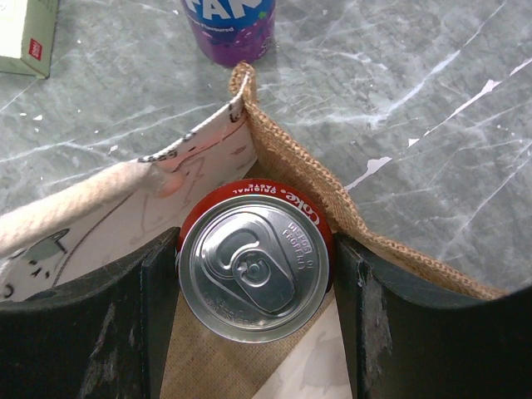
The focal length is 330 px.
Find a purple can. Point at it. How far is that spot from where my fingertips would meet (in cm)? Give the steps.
Where the fingertips would meet: pixel (265, 234), depth ~ 14.9 cm
Purple can: pixel (233, 29), depth ~ 21.1 cm
Ahead = object depth - fingertip depth = 21.1 - 14.9 = 6.2 cm
Right of the fingertips ~ -2.2 cm
Down from the fingertips ~ -12.6 cm
Distance = sqrt(ahead**2 + right**2 + down**2) = sqrt(6.2**2 + (-2.2)**2 + (-12.6)**2) = 14.2 cm
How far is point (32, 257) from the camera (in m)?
0.10
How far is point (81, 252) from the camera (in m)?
0.12
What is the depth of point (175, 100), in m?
0.27
